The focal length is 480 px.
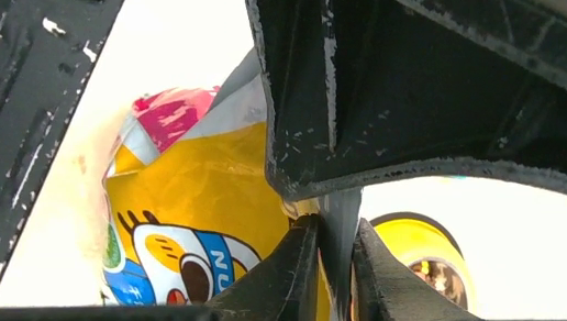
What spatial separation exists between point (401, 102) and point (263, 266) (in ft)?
0.149

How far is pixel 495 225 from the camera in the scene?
0.563 metres

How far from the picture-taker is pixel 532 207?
0.593 metres

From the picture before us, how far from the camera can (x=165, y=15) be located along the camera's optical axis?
396mm

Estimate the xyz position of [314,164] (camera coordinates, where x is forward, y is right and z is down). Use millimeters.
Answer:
(119, 8, 1)

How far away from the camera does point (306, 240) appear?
0.401 ft

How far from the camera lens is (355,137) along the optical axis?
0.343 ft

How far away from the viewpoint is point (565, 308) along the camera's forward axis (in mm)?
631

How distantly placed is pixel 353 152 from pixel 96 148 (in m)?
0.312

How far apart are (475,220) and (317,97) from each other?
497 millimetres

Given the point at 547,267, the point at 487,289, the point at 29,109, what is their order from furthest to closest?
1. the point at 547,267
2. the point at 487,289
3. the point at 29,109

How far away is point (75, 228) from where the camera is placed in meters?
0.372

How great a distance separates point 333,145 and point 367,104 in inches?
0.58

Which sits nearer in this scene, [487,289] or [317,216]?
[317,216]

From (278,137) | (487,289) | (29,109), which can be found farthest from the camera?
(487,289)

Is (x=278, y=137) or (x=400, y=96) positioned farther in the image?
(x=278, y=137)

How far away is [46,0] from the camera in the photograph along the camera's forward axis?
35.8 cm

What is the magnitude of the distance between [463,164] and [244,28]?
14.60 inches

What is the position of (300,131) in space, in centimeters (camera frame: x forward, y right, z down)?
(12.1, 0.5, -0.7)

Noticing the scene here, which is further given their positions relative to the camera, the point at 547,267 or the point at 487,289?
the point at 547,267

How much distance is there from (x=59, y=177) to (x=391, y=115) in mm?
330

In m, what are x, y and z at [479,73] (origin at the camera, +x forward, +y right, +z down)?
(0.075, 0.032, -0.014)

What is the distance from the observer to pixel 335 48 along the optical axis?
0.319 feet
